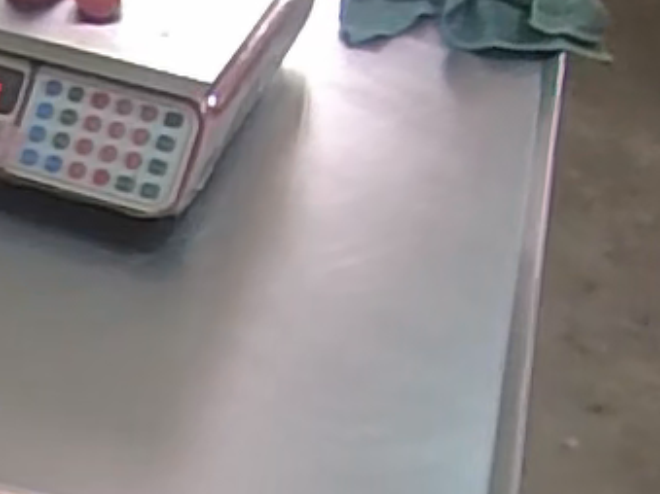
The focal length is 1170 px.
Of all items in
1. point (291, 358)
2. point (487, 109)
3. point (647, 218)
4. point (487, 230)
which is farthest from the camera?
point (647, 218)

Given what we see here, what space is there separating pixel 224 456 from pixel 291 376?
7.9 cm

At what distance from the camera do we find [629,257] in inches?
81.01

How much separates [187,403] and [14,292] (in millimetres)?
166

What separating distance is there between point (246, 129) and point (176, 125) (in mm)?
117

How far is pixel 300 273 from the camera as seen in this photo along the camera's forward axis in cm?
85.2

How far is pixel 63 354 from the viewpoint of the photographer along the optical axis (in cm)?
79.8

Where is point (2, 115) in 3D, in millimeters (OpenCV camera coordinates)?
(-243, -98, 855)

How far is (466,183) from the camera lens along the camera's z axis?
912mm

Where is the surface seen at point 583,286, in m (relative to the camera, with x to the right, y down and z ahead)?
(0.424, 0.068, 1.991)

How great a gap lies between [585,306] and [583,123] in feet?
1.40

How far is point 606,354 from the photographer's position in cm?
190.9

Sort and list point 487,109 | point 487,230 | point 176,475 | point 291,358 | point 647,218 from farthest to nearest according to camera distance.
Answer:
point 647,218 → point 487,109 → point 487,230 → point 291,358 → point 176,475

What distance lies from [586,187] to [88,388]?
1.51m

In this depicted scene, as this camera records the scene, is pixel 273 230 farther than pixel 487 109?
No

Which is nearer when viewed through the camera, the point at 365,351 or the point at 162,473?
the point at 162,473

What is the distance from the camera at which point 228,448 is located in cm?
73.4

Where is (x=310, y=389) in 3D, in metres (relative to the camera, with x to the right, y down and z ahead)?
(-0.013, 0.095, 0.771)

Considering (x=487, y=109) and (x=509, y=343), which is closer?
(x=509, y=343)

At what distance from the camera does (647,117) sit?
2.27 meters

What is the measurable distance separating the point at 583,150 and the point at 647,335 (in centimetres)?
40.4

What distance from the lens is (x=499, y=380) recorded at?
0.77 meters

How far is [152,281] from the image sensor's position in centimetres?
83.9
